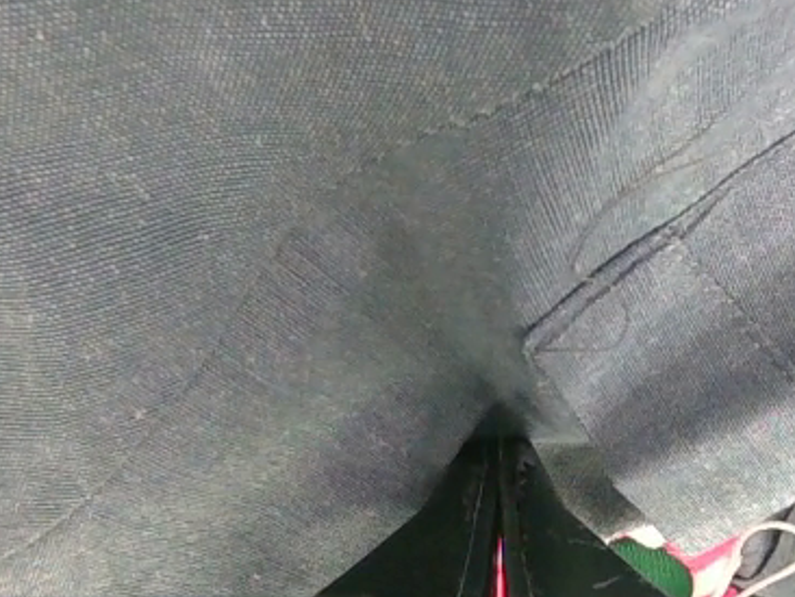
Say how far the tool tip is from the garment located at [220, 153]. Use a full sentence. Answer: The garment located at [220, 153] is located 7.9 cm from the end effector's fingertips.
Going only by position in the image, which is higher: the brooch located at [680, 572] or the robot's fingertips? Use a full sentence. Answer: The robot's fingertips are higher in the image.
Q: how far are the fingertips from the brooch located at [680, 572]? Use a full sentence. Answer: From the end effector fingertips to the brooch located at [680, 572] it is 5.5 cm.
